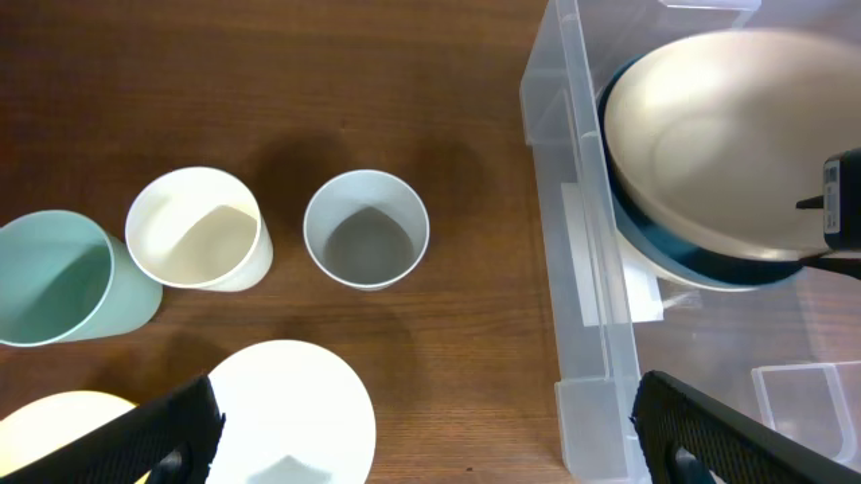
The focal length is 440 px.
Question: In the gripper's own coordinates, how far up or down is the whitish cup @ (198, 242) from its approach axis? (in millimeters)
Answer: 71 millimeters down

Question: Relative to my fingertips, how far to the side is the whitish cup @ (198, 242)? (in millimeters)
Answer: 175 millimeters left

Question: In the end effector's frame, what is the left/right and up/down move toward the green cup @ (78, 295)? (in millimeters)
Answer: 253 millimeters left, 98 millimeters down

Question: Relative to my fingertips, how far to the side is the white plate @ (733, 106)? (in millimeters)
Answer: 241 millimeters right

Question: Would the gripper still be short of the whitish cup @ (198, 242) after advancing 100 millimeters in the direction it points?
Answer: yes

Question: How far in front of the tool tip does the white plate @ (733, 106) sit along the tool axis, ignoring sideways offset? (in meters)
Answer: 0.287 meters

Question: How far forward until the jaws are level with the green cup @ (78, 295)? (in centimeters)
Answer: 19.0 centimeters

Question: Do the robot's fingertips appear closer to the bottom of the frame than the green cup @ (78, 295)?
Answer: yes

